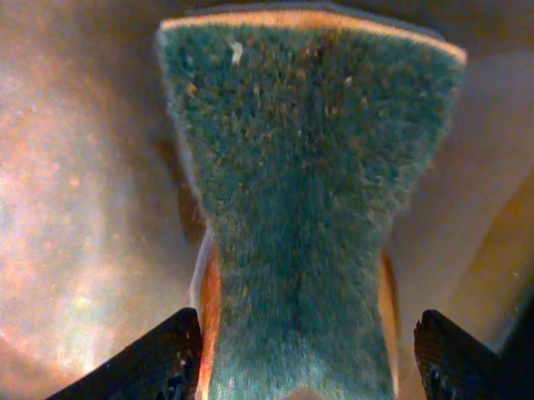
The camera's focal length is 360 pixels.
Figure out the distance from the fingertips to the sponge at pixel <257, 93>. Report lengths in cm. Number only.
6.0

